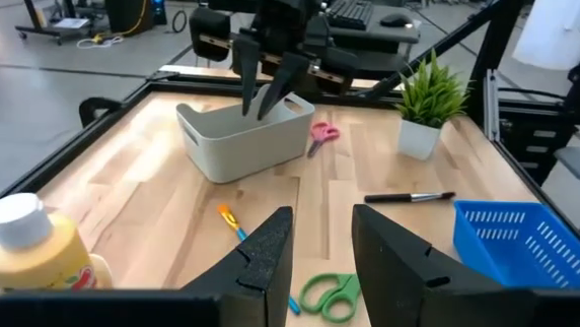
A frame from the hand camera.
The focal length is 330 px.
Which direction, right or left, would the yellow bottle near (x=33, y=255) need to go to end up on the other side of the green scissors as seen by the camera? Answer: right
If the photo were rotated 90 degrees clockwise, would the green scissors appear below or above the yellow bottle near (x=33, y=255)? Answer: below
